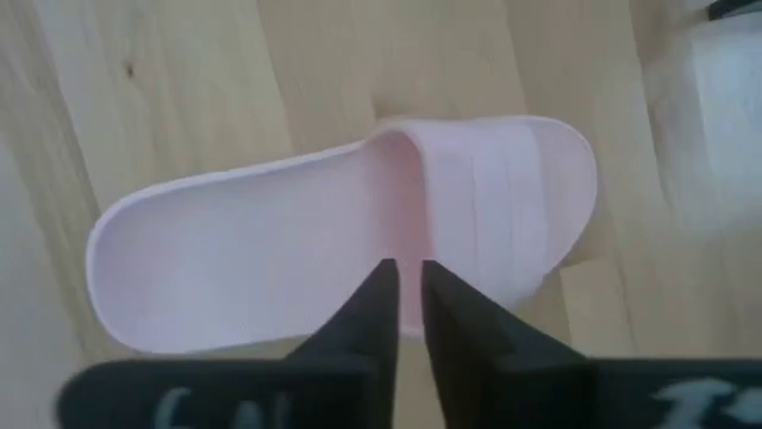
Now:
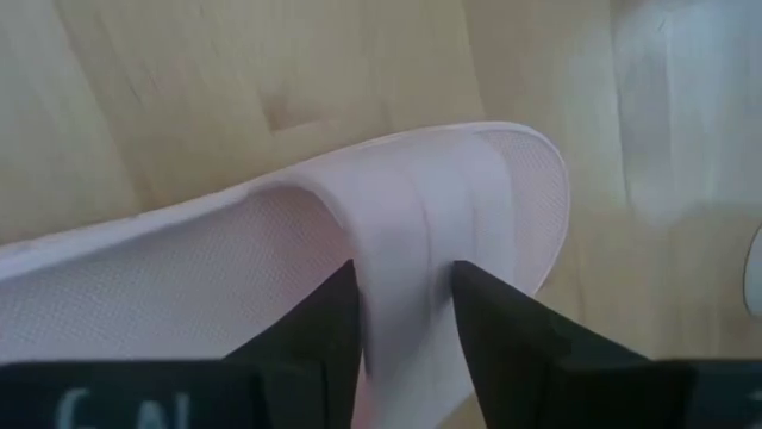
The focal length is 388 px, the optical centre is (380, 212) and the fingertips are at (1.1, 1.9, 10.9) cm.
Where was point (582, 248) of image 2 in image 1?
[622, 235]
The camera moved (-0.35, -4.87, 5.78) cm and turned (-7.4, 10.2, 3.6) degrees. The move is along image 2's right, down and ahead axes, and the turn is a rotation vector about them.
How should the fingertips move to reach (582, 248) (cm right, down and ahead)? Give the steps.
Match in image 1: (622, 235)
Lens distortion: small
Corrected for the turn = (622, 235) rotated by (7.4, -10.2, -3.6) degrees = (535, 173)
Shift in y = 173 - 248 = -75 px
Pixels from centre = 173 - 212 = -39 px
Depth = (focal length · move down - pixels from centre · move ahead) / shift = (388 · (-4.87) - (-39) · 5.78) / (-75) = (-1889.56 - (-225.42)) / (-75) = -1664.14 / (-75) = 22.2 cm
Right of the camera = (x - centre x) · depth / focal length = (582 - 380) · 22.2 / 388 = 11.6 cm
Down from the camera = (y - centre y) · depth / focal length = (248 - 212) · 22.2 / 388 = 2.1 cm
From the fingertips = (right, down, depth) - fingertips = (11.6, 2.1, 22.2) - (1.1, 1.9, 10.9) = (10.5, 0.2, 11.3) cm
Would the fingertips close on that exact spot? no
